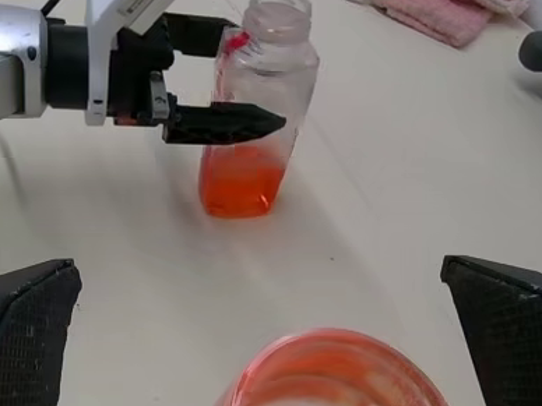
<question>How far into the scene is the spot at pixel (x=404, y=364), counting from the camera (centimeters)? Round it.</question>
<answer>16</answer>
<question>Depth estimate for the spot at pixel (x=400, y=244), please. Measure in centimeters. Round it.</question>
<answer>42</answer>
<question>I'd like the distance from the camera to the spot at pixel (x=254, y=254). Measure in centimeters. Round it.</question>
<answer>38</answer>
<question>For the log: distance between the spot at pixel (x=176, y=253) and the spot at pixel (x=400, y=244) (centimeters)? Round it.</question>
<answer>17</answer>
<question>how far apart the spot at pixel (x=254, y=254) and the spot at pixel (x=404, y=364)
Measure in centimeters. Round it.</question>
<answer>22</answer>
<question>What's the camera's distance to the spot at pixel (x=221, y=325) (centimeters)? Round it.</question>
<answer>33</answer>
<question>What's the z-distance of the spot at pixel (x=176, y=253) from the camera (centimeters)? Round it.</question>
<answer>37</answer>
